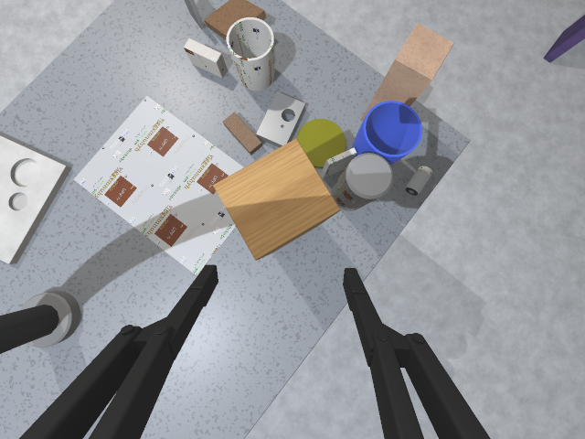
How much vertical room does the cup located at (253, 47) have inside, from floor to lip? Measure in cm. 8.1
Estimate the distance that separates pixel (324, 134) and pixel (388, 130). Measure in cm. 11.3
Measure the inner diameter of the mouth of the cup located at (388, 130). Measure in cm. 7.9
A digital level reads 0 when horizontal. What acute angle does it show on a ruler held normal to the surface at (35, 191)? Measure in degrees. 90
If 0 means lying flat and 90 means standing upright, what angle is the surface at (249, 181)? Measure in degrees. 0
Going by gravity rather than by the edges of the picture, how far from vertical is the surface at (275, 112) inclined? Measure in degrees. 90
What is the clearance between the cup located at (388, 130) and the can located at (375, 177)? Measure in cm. 0.6
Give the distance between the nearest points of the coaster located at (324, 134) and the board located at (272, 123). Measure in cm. 0.8
